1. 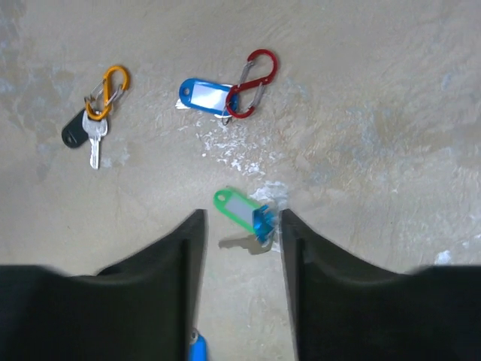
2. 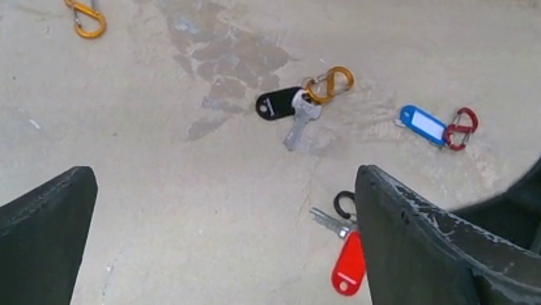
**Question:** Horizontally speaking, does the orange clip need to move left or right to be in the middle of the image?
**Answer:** right

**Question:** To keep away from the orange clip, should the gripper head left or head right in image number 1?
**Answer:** right

